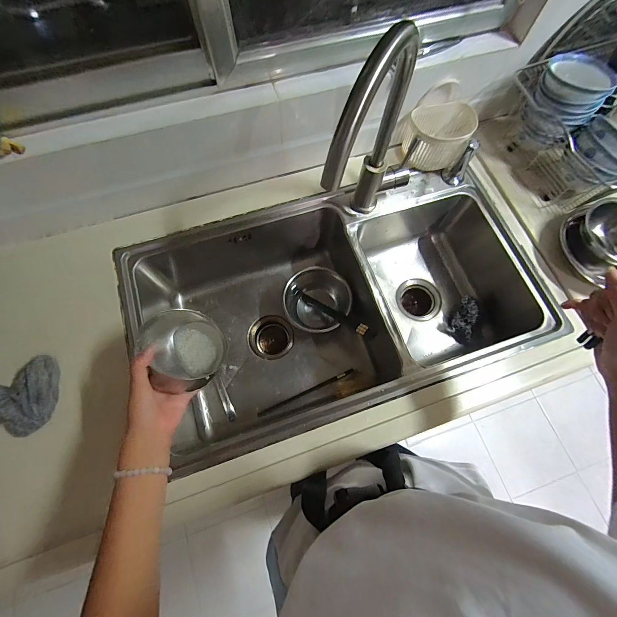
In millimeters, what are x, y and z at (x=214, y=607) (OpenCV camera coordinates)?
(-340, 1075, 1102)

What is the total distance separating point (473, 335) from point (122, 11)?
1117mm

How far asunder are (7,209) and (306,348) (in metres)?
0.63

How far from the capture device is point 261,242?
797mm

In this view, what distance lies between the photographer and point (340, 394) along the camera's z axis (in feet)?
2.15

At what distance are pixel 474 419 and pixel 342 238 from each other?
113.9cm

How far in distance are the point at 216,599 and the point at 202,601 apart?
0.157ft

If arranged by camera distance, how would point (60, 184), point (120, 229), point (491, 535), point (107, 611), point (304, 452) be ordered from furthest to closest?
1. point (120, 229)
2. point (60, 184)
3. point (304, 452)
4. point (107, 611)
5. point (491, 535)

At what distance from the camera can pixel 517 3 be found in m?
0.53

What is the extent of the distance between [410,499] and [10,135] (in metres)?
0.73

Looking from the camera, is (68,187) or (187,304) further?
(187,304)

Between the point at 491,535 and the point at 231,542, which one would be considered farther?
the point at 231,542

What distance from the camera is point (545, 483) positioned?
4.070 feet

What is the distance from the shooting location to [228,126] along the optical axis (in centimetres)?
51.6

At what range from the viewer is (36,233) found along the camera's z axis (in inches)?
23.16

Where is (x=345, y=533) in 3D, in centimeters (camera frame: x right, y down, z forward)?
(3.4, 20.5, 27.9)

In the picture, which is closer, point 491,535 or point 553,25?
point 491,535

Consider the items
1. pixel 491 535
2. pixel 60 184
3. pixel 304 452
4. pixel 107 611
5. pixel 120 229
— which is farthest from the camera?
pixel 120 229

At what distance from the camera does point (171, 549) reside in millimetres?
1102

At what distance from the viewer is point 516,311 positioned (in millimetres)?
774

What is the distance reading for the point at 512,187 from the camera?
0.65m

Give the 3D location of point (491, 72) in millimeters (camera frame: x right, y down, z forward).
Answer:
(394, -511, 662)

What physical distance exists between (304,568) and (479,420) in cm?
134.5
